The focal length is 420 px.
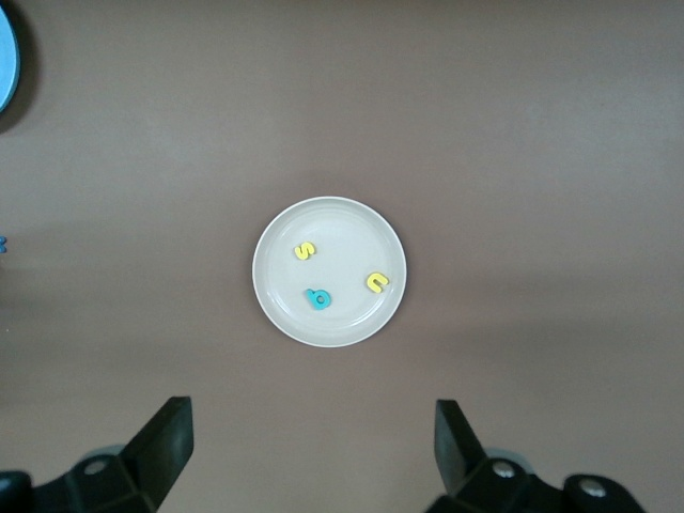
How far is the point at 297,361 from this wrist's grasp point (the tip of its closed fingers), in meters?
0.427

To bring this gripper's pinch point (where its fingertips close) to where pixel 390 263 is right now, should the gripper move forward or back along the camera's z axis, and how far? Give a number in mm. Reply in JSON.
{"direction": "forward", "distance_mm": 379}

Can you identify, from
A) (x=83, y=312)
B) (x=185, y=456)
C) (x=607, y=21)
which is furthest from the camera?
(x=83, y=312)

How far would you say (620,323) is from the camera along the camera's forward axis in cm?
56.0

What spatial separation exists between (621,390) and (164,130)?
716mm

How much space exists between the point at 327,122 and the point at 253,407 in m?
0.407

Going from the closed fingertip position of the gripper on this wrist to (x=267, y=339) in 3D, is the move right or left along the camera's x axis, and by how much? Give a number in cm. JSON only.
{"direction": "left", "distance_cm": 9.6}

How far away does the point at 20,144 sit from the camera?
54.1 centimetres

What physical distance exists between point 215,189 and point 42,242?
9.95 inches

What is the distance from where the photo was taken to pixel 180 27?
1.694ft

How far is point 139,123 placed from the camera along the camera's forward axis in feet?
1.752

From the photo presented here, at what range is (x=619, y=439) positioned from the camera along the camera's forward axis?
0.585 metres

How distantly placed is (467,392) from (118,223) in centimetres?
53.3

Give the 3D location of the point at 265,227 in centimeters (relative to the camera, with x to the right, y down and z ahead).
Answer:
(-10.5, -4.1, 55.1)

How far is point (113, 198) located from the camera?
54.9cm

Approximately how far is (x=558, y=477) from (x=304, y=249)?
0.493 metres

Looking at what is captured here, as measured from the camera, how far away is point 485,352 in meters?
0.570

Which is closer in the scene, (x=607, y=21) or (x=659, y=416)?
(x=607, y=21)

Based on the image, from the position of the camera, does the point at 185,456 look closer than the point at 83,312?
Yes

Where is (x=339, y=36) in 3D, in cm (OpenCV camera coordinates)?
(-0.7, -27.7, 51.4)

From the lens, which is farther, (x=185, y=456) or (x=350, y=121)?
(x=350, y=121)

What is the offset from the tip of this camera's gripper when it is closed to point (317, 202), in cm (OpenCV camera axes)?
(-2.3, -13.1, 36.3)

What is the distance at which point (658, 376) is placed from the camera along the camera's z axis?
0.570 meters

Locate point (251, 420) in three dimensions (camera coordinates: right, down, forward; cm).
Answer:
(-13.4, 23.4, 59.3)

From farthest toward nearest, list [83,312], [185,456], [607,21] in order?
[83,312]
[607,21]
[185,456]

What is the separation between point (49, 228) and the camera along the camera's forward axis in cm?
55.7

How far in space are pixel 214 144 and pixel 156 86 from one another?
10.3 cm
